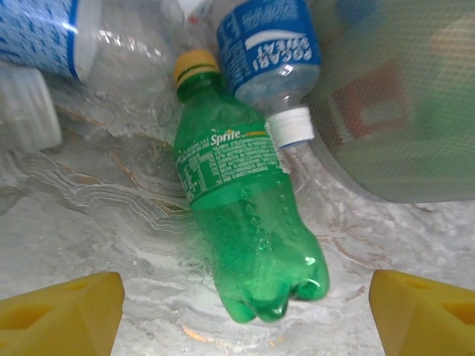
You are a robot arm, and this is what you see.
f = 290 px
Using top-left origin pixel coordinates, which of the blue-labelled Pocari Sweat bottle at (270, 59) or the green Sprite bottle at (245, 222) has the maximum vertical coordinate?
The green Sprite bottle

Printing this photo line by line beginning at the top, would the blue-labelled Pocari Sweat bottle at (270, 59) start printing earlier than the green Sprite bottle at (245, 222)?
Yes

